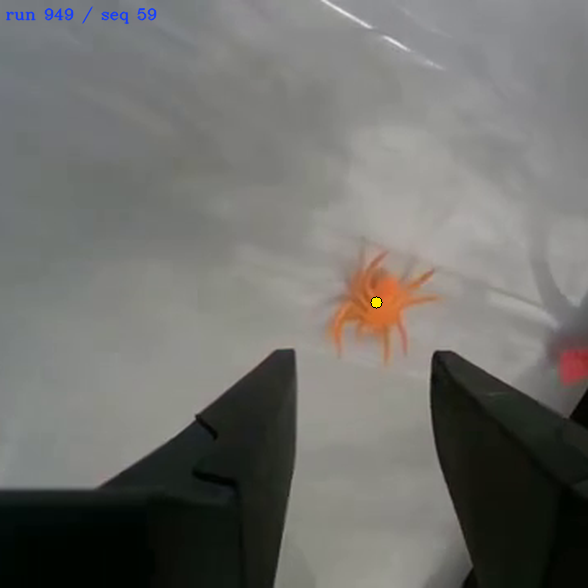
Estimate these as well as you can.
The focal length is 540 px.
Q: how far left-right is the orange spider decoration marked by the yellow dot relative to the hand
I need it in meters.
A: Right by 0.004 m
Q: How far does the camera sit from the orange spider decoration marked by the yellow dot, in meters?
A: Approx. 0.153 m
